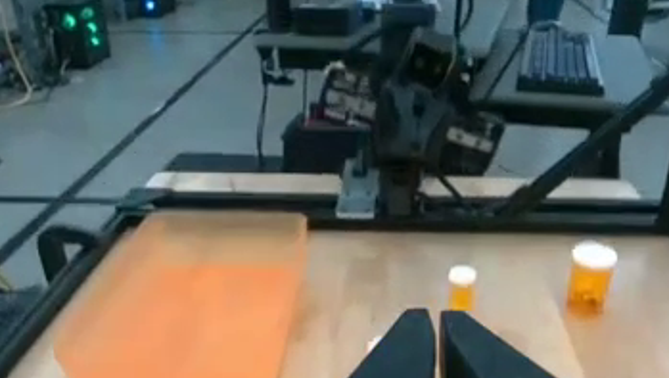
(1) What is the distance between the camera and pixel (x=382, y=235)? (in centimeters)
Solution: roughly 79.1cm
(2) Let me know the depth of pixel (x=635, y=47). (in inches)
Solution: roughly 54.2in
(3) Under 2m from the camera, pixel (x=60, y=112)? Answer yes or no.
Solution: no
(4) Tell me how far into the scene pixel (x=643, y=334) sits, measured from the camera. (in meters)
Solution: roughly 0.592m
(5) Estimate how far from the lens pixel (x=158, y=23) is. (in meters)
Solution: roughly 5.593m
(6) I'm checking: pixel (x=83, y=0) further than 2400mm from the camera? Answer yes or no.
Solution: yes
